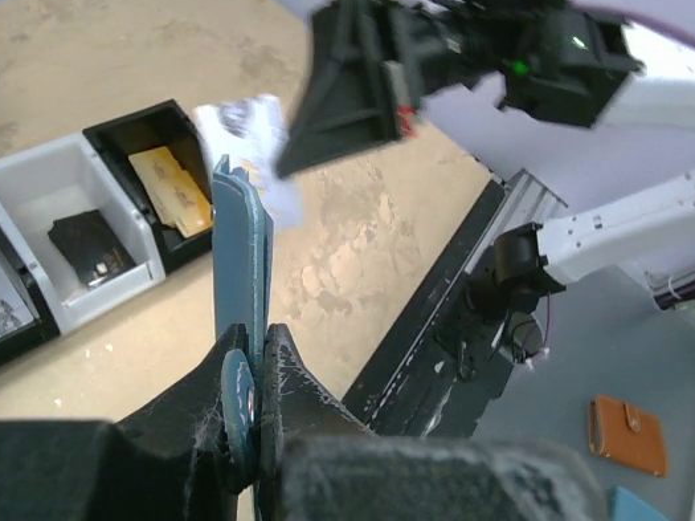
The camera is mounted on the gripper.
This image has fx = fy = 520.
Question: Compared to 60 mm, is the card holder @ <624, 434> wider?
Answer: Yes

